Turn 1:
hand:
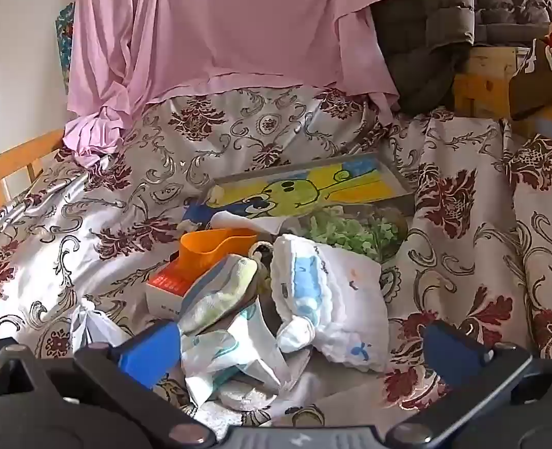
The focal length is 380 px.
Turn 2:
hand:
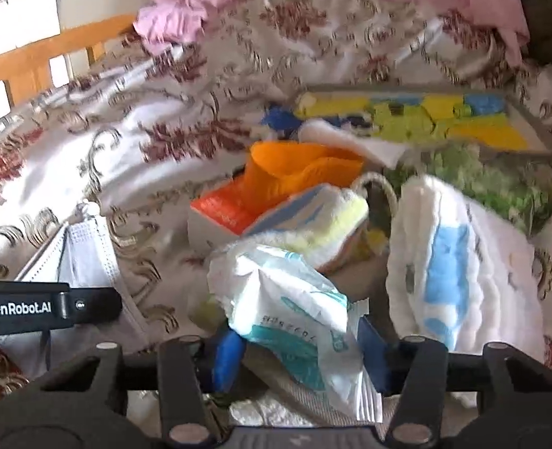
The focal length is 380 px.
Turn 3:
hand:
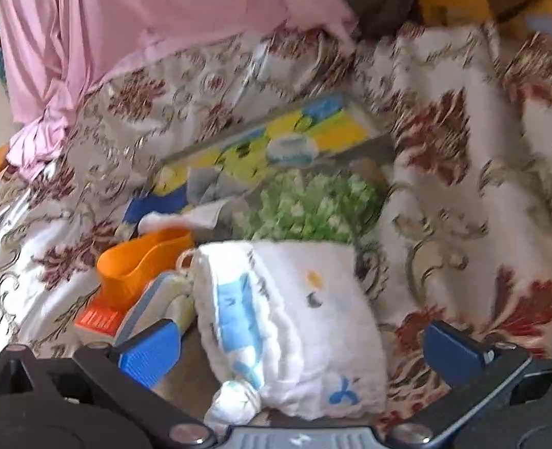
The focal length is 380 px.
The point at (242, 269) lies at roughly 9in from the camera.
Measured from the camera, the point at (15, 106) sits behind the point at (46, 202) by 17in.
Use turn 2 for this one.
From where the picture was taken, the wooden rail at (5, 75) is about 20in away.
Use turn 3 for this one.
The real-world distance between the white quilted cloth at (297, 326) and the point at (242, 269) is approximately 2in.
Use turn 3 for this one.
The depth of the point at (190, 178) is 18in.
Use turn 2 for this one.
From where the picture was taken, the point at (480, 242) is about 7in away.
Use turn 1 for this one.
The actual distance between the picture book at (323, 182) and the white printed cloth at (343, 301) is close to 18in.
